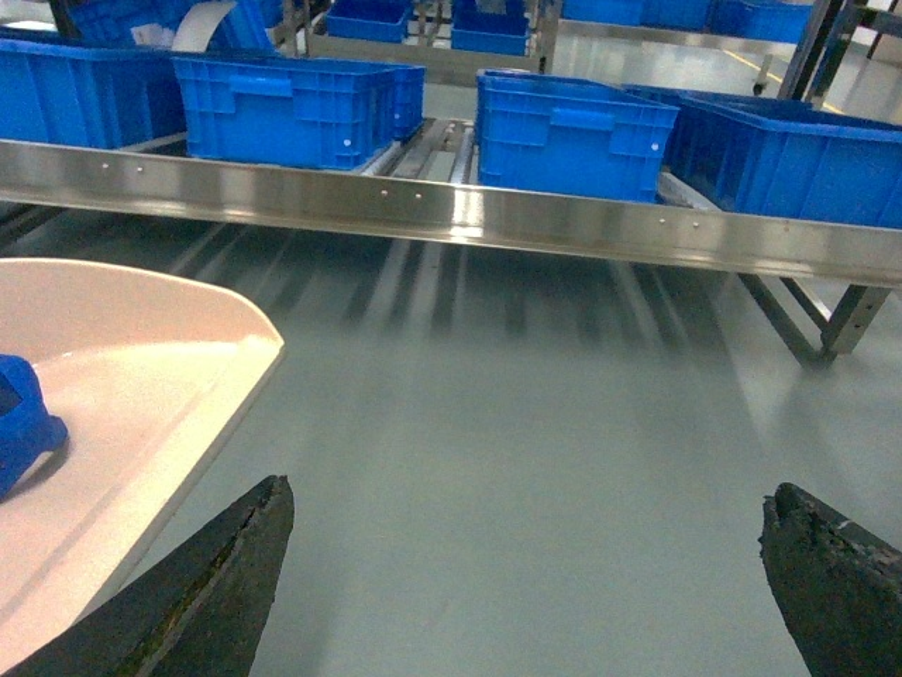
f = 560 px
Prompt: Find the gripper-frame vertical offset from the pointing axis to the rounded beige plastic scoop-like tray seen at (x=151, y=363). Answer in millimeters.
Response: down: 82

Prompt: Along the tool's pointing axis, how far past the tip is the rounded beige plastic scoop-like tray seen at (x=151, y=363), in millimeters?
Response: 172

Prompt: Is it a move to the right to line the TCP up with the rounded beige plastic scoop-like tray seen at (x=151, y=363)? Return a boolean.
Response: False

